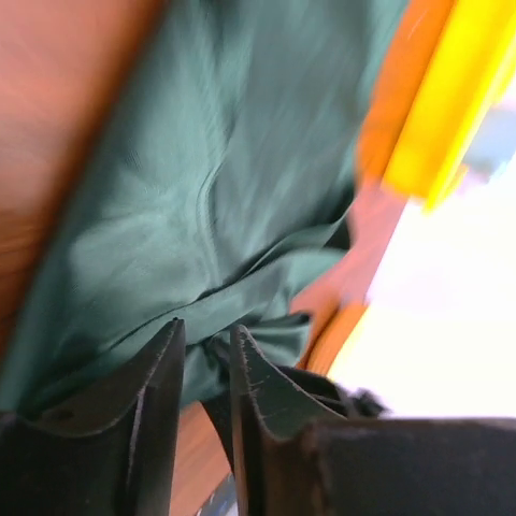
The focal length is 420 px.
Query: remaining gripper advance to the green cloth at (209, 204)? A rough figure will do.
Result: Approximately 0.06 m
